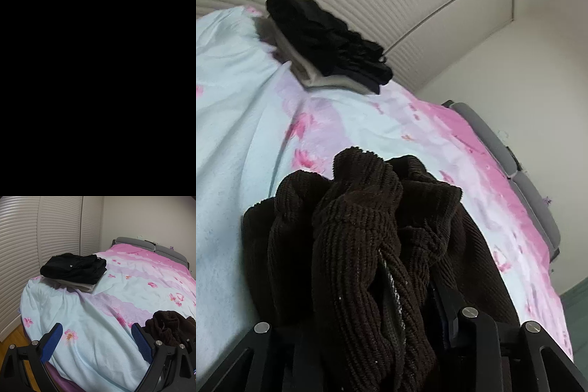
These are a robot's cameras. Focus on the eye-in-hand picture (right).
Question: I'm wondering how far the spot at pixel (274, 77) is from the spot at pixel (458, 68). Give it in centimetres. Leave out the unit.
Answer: 250.7

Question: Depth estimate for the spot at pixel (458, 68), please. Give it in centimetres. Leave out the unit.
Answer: 211.1

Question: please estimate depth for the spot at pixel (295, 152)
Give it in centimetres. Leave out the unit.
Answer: 17.6

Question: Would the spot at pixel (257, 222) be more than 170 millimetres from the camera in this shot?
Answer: no

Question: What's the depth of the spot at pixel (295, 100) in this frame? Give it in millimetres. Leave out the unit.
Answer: 240

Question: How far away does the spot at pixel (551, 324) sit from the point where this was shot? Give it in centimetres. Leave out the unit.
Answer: 46.5

